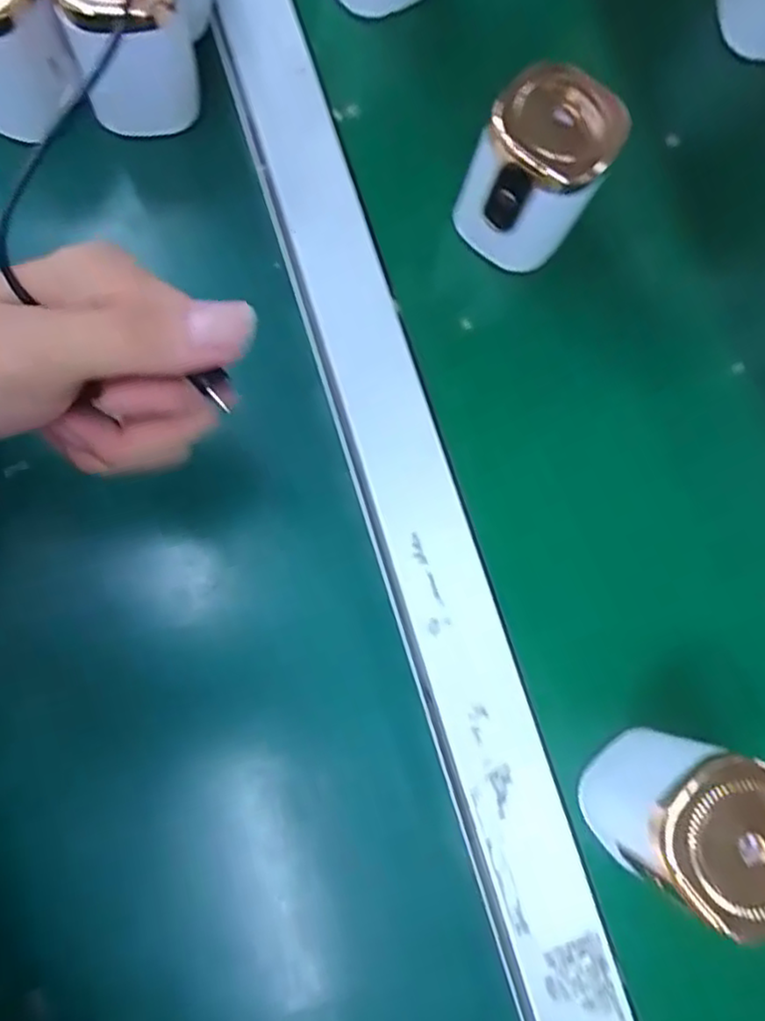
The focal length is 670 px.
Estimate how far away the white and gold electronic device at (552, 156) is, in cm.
31.5
